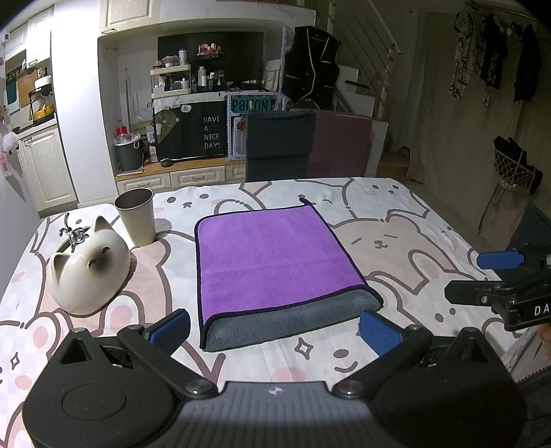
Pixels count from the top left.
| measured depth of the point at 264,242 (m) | 0.52 |
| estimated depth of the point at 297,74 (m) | 1.68 |
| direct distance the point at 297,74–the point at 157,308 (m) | 2.02 |
